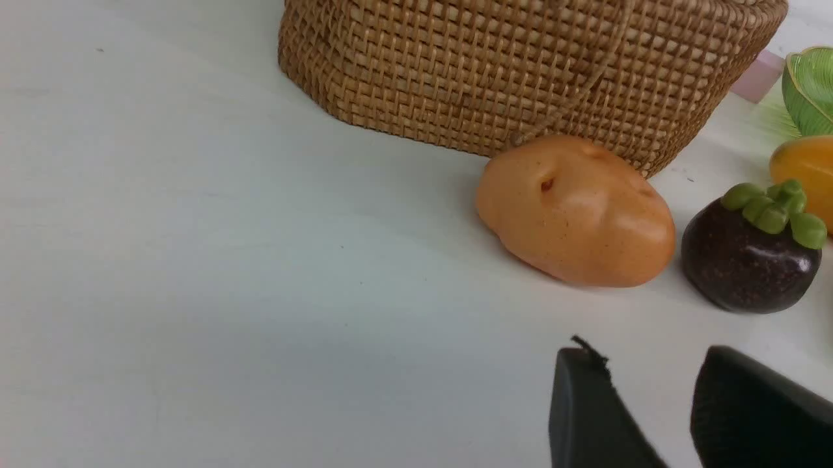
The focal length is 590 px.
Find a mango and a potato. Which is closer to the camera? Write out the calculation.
Mango: at (807, 169), depth ≈ 38.4 cm
Potato: at (576, 215), depth ≈ 24.6 cm
Comparison: 24.6 < 38.4
Closer to the camera: potato
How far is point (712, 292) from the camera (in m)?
0.304
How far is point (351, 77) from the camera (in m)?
0.302
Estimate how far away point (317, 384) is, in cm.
21.4
